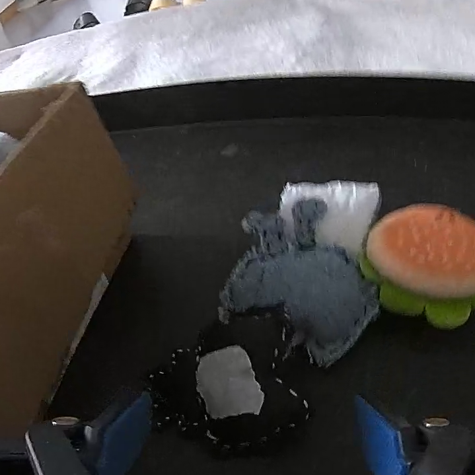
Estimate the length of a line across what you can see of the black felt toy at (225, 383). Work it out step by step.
Actual size ≈ 5.0 cm
Endpoints: (214, 324), (238, 452)
Size in pixels = √((238 − 214)² + (452 − 324)²) = 130 px
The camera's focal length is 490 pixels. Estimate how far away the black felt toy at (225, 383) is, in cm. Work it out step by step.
Distance = focal length × actual size ÷ size in pixels = 490 × 5.0 ÷ 130 = 18.8 cm
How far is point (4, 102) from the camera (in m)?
0.22
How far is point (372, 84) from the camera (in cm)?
27.9
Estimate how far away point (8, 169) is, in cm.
16.2
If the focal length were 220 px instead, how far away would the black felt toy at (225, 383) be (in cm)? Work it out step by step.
Distance = focal length × actual size ÷ size in pixels = 220 × 5.0 ÷ 130 = 8.5 cm
